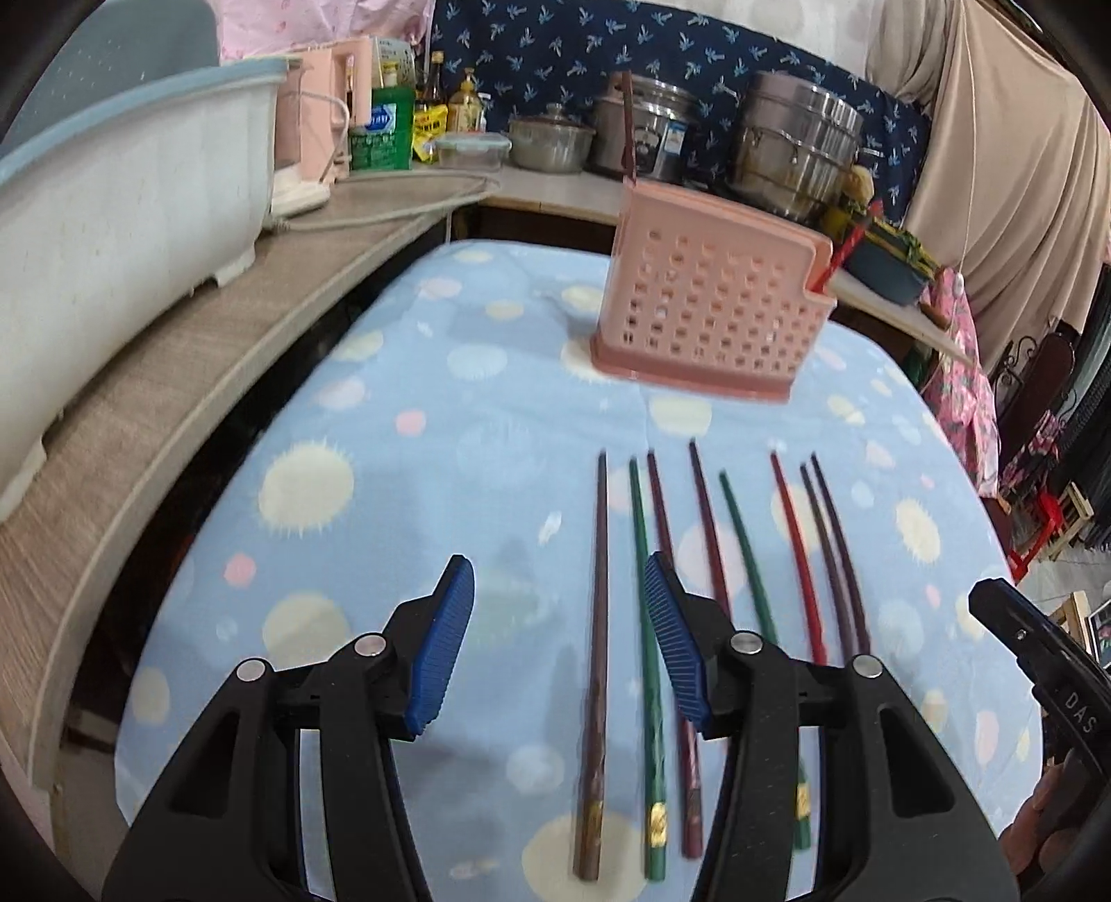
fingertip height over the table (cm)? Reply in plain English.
The drop is 8 centimetres.
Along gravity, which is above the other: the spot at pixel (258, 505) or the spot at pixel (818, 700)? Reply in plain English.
It's the spot at pixel (818, 700).
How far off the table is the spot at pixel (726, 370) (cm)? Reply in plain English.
It's 2 centimetres up.
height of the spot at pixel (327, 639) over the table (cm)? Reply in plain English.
It's 0 centimetres up.
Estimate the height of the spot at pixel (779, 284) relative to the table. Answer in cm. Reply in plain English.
It's 11 centimetres up.
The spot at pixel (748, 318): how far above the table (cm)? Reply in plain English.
It's 7 centimetres up.
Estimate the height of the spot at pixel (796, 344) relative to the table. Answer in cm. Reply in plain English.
Its height is 6 centimetres.
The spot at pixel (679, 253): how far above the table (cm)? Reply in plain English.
Its height is 11 centimetres.
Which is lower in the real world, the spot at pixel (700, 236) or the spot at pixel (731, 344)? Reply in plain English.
The spot at pixel (731, 344) is lower.
